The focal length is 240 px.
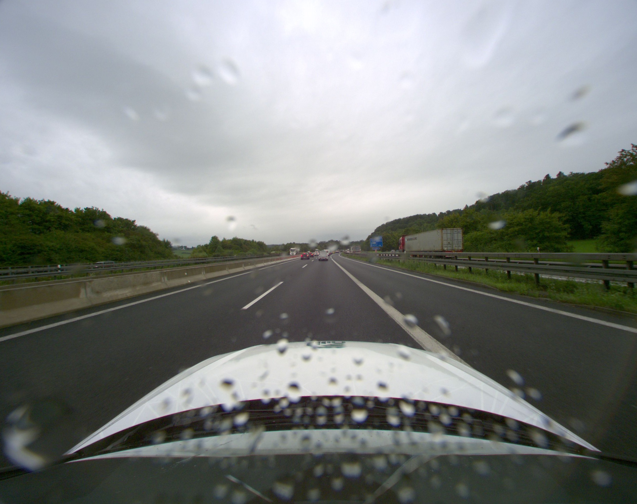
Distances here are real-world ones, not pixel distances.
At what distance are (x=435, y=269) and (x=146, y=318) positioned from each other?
1535cm

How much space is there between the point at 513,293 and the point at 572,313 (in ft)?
10.8

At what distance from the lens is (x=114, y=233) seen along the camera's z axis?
56.1m

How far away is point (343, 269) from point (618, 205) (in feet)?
77.3

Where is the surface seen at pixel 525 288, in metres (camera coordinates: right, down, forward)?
(6.96, 1.28, 8.21)

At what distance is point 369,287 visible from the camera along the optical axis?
32.8 feet

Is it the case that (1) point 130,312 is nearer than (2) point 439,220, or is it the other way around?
(1) point 130,312

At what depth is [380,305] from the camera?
22.0 feet

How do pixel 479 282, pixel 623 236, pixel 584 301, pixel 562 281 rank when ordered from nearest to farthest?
pixel 584 301 < pixel 562 281 < pixel 479 282 < pixel 623 236

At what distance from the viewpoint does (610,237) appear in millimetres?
21036

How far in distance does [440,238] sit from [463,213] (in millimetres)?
21895

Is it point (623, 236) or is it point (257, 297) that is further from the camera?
point (623, 236)

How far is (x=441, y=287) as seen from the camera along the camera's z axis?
382 inches

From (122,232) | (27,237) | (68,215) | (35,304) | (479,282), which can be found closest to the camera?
(35,304)

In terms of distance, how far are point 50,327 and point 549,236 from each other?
137 ft

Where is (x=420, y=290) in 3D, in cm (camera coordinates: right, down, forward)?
(369, 150, 904)

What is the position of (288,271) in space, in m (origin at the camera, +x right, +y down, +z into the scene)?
(-2.86, 1.68, 19.53)

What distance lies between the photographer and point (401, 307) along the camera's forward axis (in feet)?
21.2

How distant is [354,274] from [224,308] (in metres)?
10.5

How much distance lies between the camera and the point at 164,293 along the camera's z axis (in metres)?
9.81

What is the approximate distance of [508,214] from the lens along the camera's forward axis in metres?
33.7

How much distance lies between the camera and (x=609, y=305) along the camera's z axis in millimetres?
5782

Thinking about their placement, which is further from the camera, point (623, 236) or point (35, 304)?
point (623, 236)
